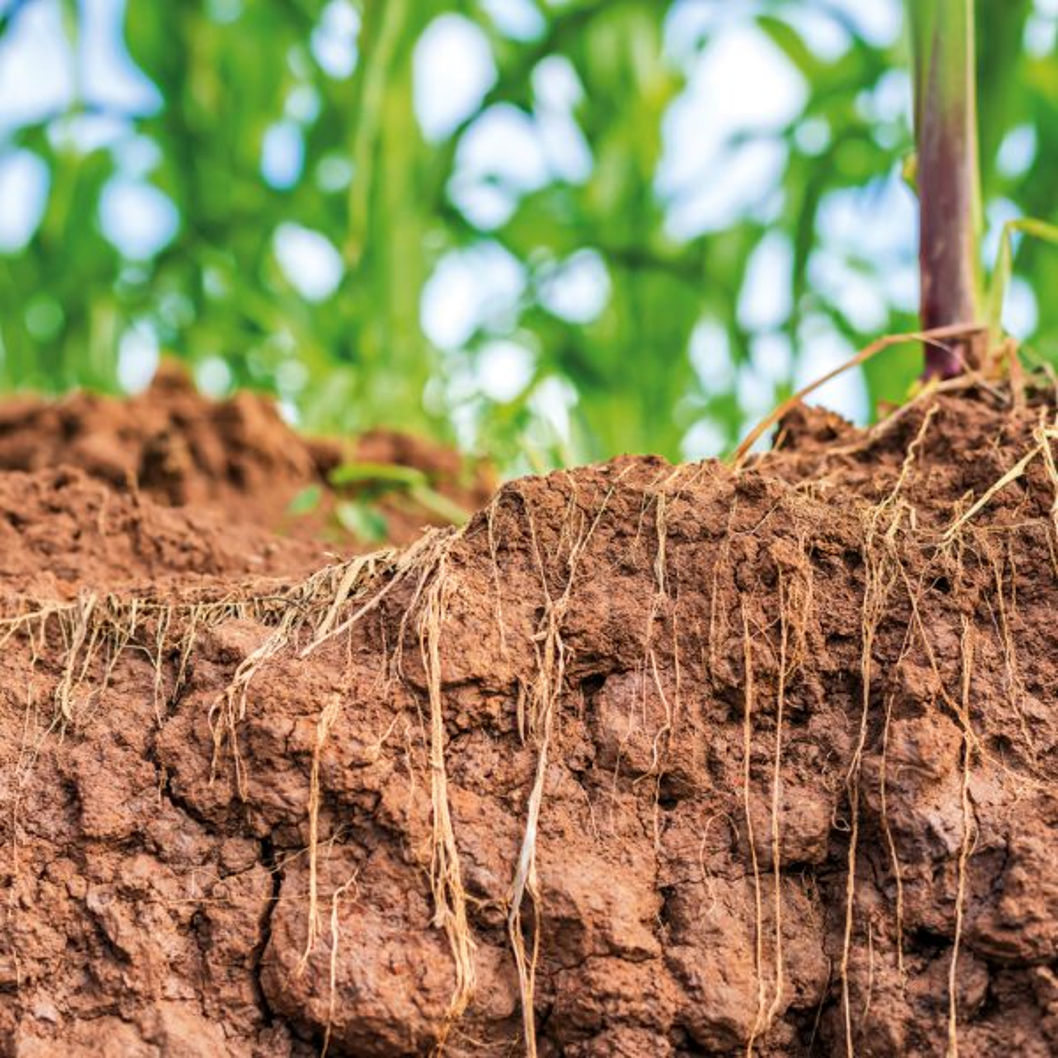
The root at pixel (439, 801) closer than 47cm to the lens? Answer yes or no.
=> No
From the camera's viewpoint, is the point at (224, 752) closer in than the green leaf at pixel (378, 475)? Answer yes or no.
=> Yes
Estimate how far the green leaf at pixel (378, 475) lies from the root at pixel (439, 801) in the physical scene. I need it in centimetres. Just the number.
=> 47.8
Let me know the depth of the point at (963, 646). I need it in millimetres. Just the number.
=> 920
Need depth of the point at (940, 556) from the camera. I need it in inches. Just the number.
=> 37.0
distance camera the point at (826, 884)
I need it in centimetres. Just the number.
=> 90.7
